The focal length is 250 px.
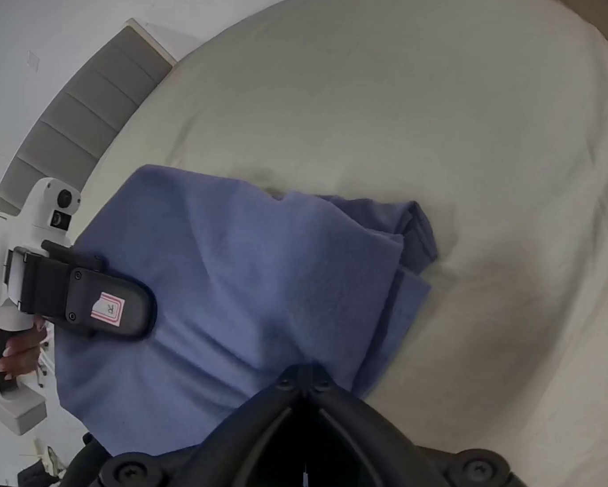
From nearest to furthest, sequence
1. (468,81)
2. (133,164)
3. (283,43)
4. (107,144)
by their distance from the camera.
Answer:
(468,81), (283,43), (133,164), (107,144)

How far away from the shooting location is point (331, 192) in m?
0.15

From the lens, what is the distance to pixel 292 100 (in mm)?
216

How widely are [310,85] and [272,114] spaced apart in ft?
0.16

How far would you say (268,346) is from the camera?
0.11 m

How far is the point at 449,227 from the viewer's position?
110mm

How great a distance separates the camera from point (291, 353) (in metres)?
0.10

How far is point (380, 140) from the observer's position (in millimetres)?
149

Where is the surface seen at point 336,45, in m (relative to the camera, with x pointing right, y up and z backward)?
(0.039, 0.237, -0.242)

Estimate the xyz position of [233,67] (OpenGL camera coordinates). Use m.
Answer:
(-0.122, 0.314, -0.369)

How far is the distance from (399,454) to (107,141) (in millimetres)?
1226

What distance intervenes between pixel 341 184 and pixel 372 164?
23 mm

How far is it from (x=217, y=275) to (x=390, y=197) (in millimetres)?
103

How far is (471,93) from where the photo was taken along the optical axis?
0.440 feet

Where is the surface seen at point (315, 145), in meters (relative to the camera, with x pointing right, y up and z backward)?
(0.008, 0.070, -0.172)

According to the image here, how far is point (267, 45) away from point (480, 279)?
47.0 centimetres

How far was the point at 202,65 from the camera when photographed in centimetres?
53.5

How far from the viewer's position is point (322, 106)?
0.19m

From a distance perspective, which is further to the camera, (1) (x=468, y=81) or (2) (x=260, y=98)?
(2) (x=260, y=98)

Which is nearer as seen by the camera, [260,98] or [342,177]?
[342,177]

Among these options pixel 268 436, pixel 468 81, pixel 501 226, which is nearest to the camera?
pixel 268 436

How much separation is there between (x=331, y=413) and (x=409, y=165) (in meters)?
0.13

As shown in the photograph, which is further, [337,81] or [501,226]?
[337,81]
